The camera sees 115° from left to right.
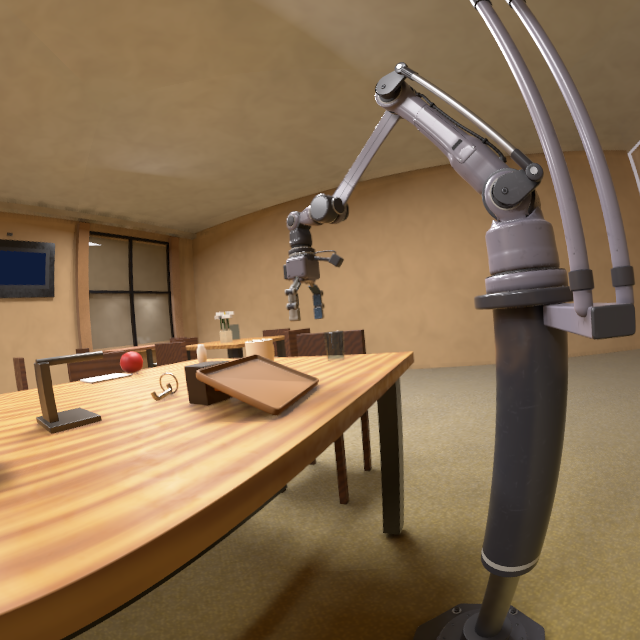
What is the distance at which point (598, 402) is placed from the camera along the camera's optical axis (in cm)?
183.2

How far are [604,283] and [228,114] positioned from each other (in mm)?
5267

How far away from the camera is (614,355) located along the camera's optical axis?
3052 millimetres

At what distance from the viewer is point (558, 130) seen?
9.328 ft

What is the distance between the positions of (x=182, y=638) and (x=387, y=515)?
85.5cm

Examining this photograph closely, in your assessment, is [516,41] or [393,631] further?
[516,41]

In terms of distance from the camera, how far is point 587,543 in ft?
2.13

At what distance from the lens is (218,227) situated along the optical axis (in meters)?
6.22

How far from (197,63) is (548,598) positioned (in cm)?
362.0

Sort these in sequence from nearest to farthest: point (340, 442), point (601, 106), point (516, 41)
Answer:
point (340, 442), point (516, 41), point (601, 106)

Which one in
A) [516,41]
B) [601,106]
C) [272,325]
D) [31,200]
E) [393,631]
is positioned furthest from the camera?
[272,325]

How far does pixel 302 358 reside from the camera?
4.128 ft

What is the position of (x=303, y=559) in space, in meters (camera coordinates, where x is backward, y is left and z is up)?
(-0.963, 0.062, -0.896)

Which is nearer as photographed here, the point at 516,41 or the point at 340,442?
the point at 340,442

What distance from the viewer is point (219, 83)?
2192 mm

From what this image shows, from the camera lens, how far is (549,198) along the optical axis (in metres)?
3.57

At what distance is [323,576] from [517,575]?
76.0 cm

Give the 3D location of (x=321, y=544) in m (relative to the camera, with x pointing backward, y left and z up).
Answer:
(-1.051, -0.006, -0.889)

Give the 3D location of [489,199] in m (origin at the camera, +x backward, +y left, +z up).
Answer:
(-0.391, -0.242, 0.172)

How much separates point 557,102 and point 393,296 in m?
3.57

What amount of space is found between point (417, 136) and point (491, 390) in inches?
122.54

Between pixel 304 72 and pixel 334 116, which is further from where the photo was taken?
pixel 334 116

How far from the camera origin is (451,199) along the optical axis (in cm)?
424.0
